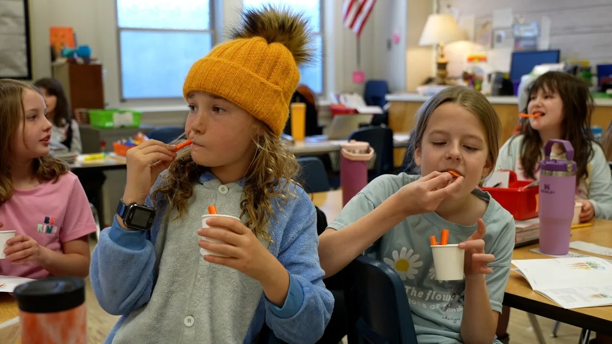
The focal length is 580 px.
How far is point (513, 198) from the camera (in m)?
1.855
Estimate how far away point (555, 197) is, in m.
1.683
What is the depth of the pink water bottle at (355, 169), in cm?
214.5
